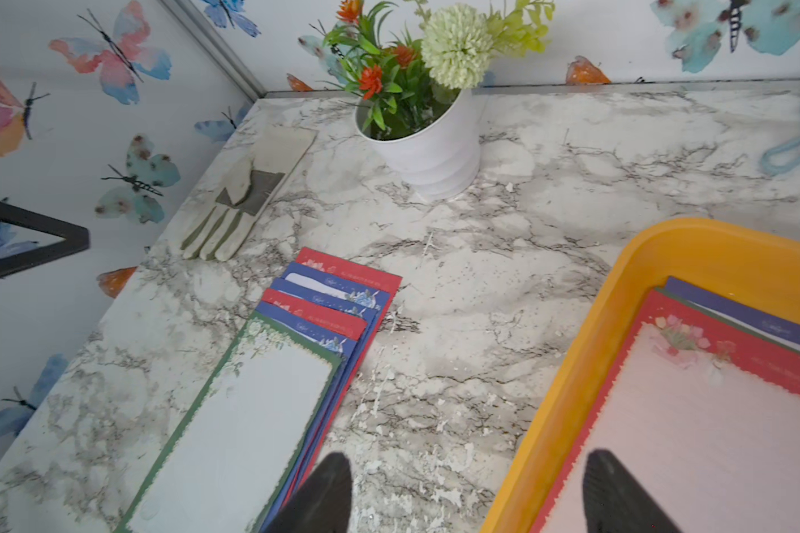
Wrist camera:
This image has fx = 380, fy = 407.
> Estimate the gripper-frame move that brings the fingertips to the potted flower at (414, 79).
4.3 centimeters to the left, 7.0 centimeters up, 33.1 centimeters forward
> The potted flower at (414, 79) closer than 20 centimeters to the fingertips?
no
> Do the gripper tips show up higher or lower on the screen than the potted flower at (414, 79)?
lower
